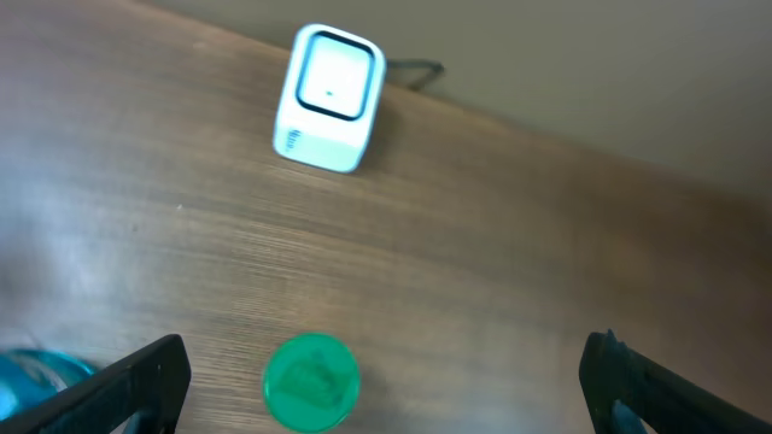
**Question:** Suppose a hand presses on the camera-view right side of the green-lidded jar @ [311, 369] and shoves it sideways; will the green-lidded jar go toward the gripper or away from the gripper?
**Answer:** Away from the gripper

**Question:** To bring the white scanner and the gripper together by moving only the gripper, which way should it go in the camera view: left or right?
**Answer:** Left

